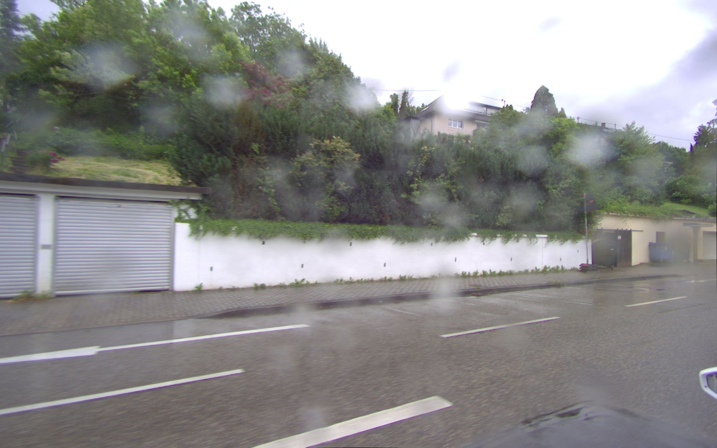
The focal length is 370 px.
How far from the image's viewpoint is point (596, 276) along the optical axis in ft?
47.7

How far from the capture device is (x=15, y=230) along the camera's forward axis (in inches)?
308

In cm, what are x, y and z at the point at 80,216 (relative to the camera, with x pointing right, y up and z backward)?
(-642, 22, -839)

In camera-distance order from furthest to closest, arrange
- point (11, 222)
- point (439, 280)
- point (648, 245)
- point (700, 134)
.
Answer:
point (700, 134), point (648, 245), point (439, 280), point (11, 222)

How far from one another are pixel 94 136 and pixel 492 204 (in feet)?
64.8

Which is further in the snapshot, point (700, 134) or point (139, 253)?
point (700, 134)

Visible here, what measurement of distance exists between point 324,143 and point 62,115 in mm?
20178

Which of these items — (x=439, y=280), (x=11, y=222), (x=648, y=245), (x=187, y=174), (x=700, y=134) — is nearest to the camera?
(x=11, y=222)

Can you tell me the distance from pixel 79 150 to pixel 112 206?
13452 mm

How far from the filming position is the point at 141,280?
900 cm

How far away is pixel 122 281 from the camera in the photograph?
8.79m

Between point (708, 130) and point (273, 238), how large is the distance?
304 ft

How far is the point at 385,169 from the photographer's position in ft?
41.7

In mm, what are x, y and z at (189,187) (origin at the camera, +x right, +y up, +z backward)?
(-4383, 958, -9400)

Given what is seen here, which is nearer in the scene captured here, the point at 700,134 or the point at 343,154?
the point at 343,154

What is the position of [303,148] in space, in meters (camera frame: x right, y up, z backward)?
(-1.74, 2.27, -11.04)

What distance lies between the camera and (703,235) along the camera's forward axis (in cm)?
2891

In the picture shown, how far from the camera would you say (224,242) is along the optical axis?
9.77 meters

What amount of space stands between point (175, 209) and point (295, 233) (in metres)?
3.17

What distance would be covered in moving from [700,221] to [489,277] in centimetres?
2580

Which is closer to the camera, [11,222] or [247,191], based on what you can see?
[11,222]

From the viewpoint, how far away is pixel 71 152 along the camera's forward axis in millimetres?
18677

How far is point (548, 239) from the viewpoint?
16.7m
